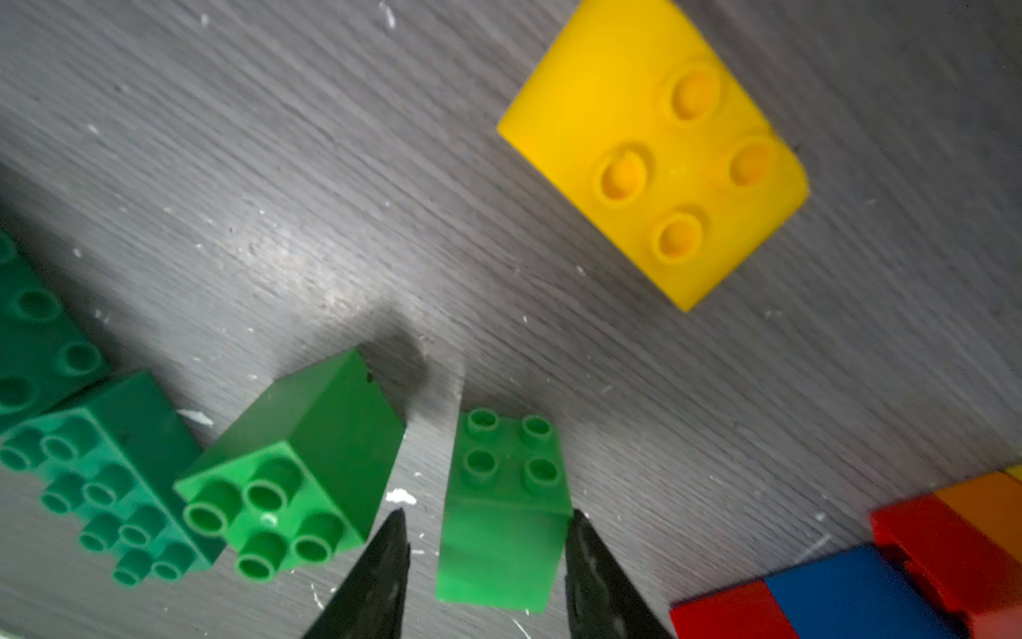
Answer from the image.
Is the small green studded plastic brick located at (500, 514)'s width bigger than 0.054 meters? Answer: No
